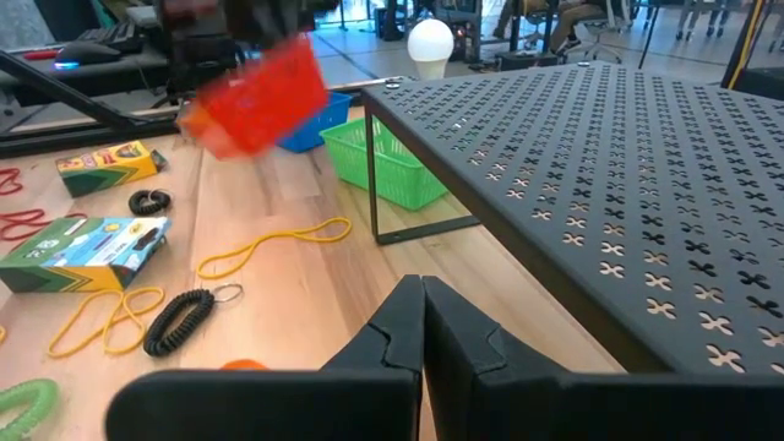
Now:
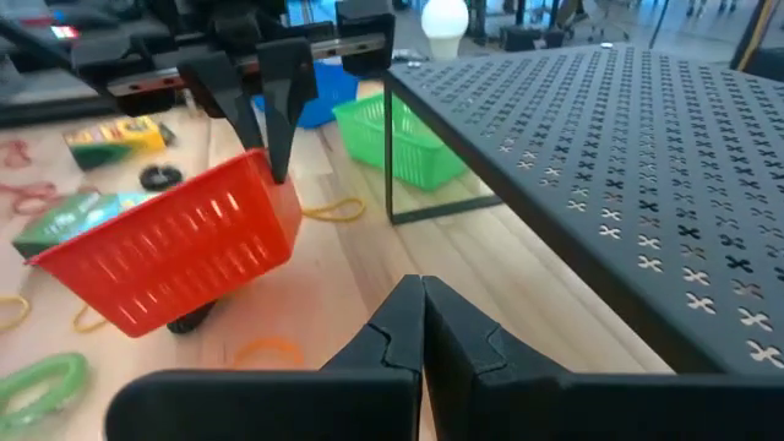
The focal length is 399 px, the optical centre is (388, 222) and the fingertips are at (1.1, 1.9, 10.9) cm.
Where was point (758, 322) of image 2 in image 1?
[719, 326]
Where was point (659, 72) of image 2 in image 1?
[634, 88]
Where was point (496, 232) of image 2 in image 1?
[483, 251]
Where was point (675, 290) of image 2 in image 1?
[636, 296]
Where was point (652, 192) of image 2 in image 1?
[620, 200]
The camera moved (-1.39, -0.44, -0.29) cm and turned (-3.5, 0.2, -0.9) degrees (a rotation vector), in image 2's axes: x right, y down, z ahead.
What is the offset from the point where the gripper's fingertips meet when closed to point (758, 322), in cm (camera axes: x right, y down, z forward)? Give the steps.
In image 1: (719, 326)
Lens distortion: small
Without the rotation = (719, 326) rotated by (3.5, -0.2, 0.9) degrees = (711, 305)
Disparity in x = 711 - 758 = -47 px
Pixels from centre = 711 - 388 = 323 px
Depth = (focal length * move right - pixels from centre * move ahead) / disparity = (399 * (-1.39) - 323 * (-0.29)) / (-47) = (-554.61 - (-93.67)) / (-47) = -460.94 / (-47) = 9.8 cm
Right of the camera: about 9.3 cm
Down from the camera: about 2.5 cm
From the fingertips = (right, down, depth) - fingertips = (9.3, 2.5, 9.8) - (1.1, 1.9, 10.9) = (8.2, 0.6, -1.1) cm
Would closing now pinch that exact spot? no
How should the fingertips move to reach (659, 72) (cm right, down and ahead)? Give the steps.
In image 1: (634, 88)
Lens distortion: small
Without the rotation = (634, 88) rotated by (3.5, -0.2, 0.9) degrees = (640, 65)
Disparity in x = 640 - 659 = -19 px
Pixels from centre = 640 - 388 = 252 px
Depth = (focal length * move right - pixels from centre * move ahead) / disparity = (399 * (-1.39) - 252 * (-0.29)) / (-19) = (-554.61 - (-73.08)) / (-19) = -481.53 / (-19) = 25.3 cm
Right of the camera: about 17.4 cm
Down from the camera: about -9.7 cm
From the fingertips = (right, down, depth) - fingertips = (17.4, -9.7, 25.3) - (1.1, 1.9, 10.9) = (16.3, -11.6, 14.4) cm
Would closing now pinch that exact spot? no
